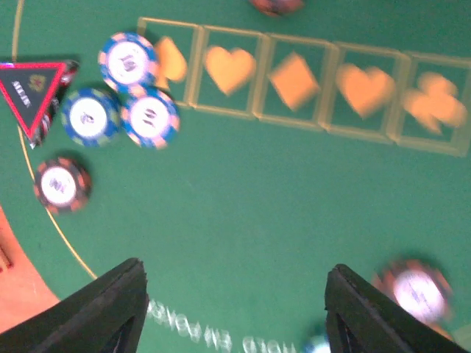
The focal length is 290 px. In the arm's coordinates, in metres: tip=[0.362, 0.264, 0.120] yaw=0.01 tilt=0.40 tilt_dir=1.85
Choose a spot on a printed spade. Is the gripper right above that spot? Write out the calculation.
Printed spade: at (174, 66)
Spot straight below the gripper: (257, 214)
Error right in the picture ≈ -0.058 m
Error up in the picture ≈ 0.103 m
Picture right, in the arm's axes = (cos(yaw), sin(yaw)) = (cos(0.01), sin(0.01)) = (1.000, 0.010)
Picture up, in the arm's axes = (-sin(yaw), cos(yaw)) = (-0.010, 1.000)
Move = error right × picture right + error up × picture up = -0.058 × (1.000, 0.010) + 0.103 × (-0.010, 1.000) = (-0.059, 0.102) m
New position = tip + move = (0.362, 0.264) + (-0.059, 0.102) = (0.303, 0.366) m
Length of the move = √((-0.059)² + 0.102²) = 0.118 m
Lined up (within 0.02 m)? 0.118 ≥ 0.02, so no
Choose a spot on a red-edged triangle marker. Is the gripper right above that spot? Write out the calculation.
Red-edged triangle marker: at (30, 84)
Spot straight below the gripper: (257, 214)
Error right in the picture ≈ -0.160 m
Error up in the picture ≈ 0.091 m
Picture right, in the arm's axes = (cos(yaw), sin(yaw)) = (cos(0.01), sin(0.01)) = (1.000, 0.010)
Picture up, in the arm's axes = (-sin(yaw), cos(yaw)) = (-0.010, 1.000)
Move = error right × picture right + error up × picture up = -0.160 × (1.000, 0.010) + 0.091 × (-0.010, 1.000) = (-0.161, 0.089) m
New position = tip + move = (0.362, 0.264) + (-0.161, 0.089) = (0.201, 0.353) m
Length of the move = √((-0.161)² + 0.089²) = 0.184 m
Lined up (within 0.02 m)? 0.184 ≥ 0.02, so no
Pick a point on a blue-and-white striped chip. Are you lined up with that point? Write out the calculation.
Blue-and-white striped chip: at (90, 109)
Spot straight below the gripper: (257, 214)
Error right in the picture ≈ -0.114 m
Error up in the picture ≈ 0.072 m
Picture right, in the arm's axes = (cos(yaw), sin(yaw)) = (cos(0.01), sin(0.01)) = (1.000, 0.010)
Picture up, in the arm's axes = (-sin(yaw), cos(yaw)) = (-0.010, 1.000)
Move = error right × picture right + error up × picture up = -0.114 × (1.000, 0.010) + 0.072 × (-0.010, 1.000) = (-0.115, 0.071) m
New position = tip + move = (0.362, 0.264) + (-0.115, 0.071) = (0.247, 0.335) m
Length of the move = √((-0.115)² + 0.071²) = 0.135 m
Lined up (within 0.02 m)? 0.135 ≥ 0.02, so no
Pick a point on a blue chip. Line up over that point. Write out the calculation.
Blue chip: at (128, 62)
Spot straight below the gripper: (257, 214)
Error right in the picture ≈ -0.087 m
Error up in the picture ≈ 0.104 m
Picture right, in the arm's axes = (cos(yaw), sin(yaw)) = (cos(0.01), sin(0.01)) = (1.000, 0.010)
Picture up, in the arm's axes = (-sin(yaw), cos(yaw)) = (-0.010, 1.000)
Move = error right × picture right + error up × picture up = -0.087 × (1.000, 0.010) + 0.104 × (-0.010, 1.000) = (-0.088, 0.103) m
New position = tip + move = (0.362, 0.264) + (-0.088, 0.103) = (0.274, 0.367) m
Length of the move = √((-0.088)² + 0.103²) = 0.135 m
Already lined up (within 0.02 m)? 0.135 ≥ 0.02, so no
